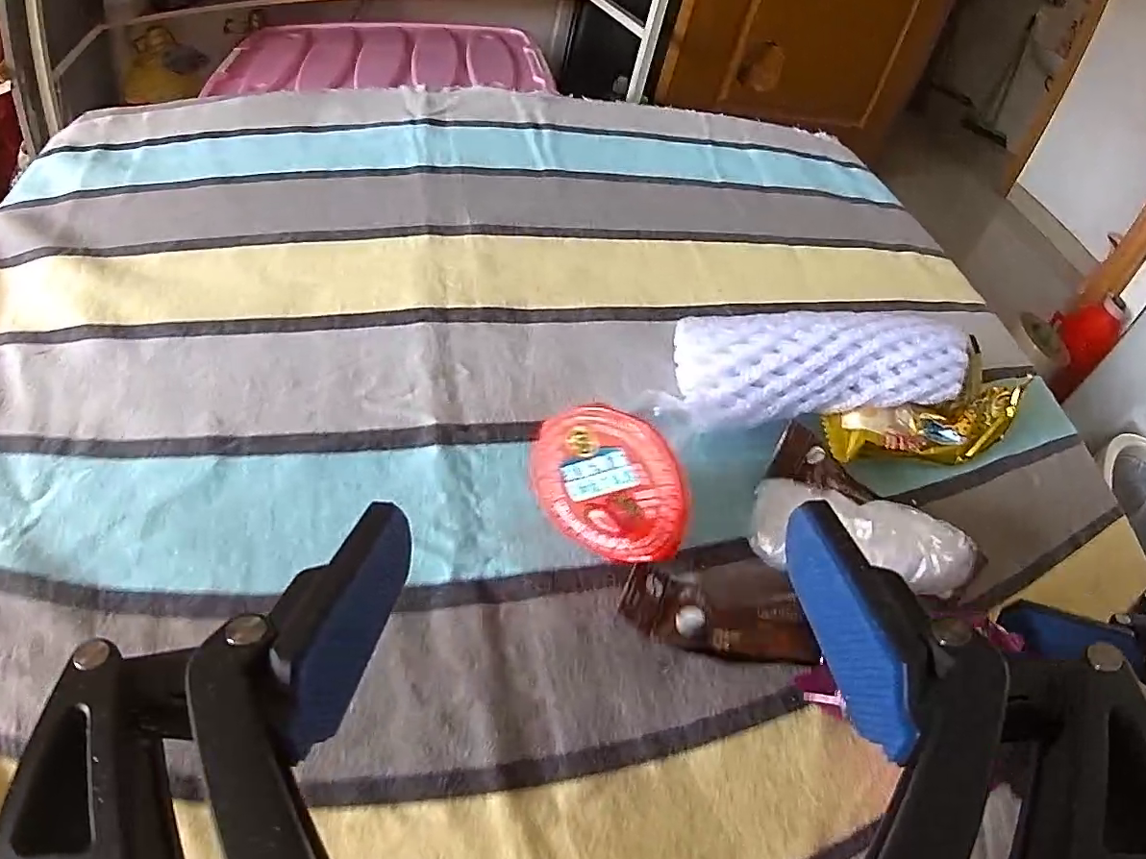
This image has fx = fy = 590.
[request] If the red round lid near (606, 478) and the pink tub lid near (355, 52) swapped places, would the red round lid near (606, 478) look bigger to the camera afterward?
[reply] No
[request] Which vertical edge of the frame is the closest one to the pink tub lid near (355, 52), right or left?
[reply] Left
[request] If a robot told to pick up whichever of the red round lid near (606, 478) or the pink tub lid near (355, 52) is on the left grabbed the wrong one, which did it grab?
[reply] The red round lid
